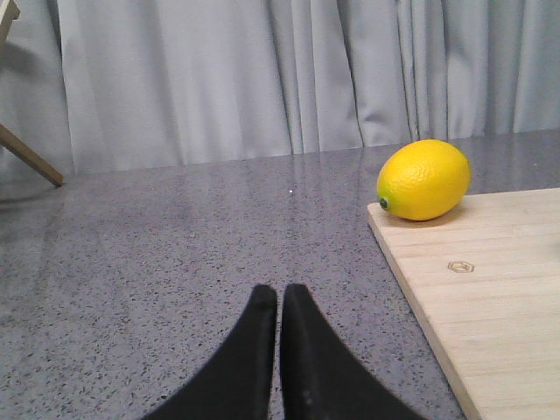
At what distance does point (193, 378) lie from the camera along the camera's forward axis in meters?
0.071

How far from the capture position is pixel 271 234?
0.430 meters

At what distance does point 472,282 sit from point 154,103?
58.1 centimetres

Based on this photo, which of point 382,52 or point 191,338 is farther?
point 382,52

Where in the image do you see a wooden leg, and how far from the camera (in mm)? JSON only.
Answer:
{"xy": [31, 156], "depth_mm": 611}

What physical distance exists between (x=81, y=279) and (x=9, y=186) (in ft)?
1.408

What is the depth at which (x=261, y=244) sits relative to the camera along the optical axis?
16.24 inches

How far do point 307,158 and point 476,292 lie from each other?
455 mm

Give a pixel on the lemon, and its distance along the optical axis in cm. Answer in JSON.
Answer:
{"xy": [424, 179], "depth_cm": 35.0}

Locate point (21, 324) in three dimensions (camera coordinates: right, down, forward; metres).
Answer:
(-0.192, 0.098, 0.322)

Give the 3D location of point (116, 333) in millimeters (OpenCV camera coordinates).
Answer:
(-112, 97, 299)

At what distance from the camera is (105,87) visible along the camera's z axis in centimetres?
68.8

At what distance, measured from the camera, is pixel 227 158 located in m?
0.751

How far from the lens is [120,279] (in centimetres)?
37.3

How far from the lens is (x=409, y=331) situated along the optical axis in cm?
27.0

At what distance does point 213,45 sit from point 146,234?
36.2 cm

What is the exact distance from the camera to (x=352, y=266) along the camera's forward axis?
0.354m

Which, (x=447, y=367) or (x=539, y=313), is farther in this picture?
(x=539, y=313)

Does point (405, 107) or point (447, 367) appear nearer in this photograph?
point (447, 367)
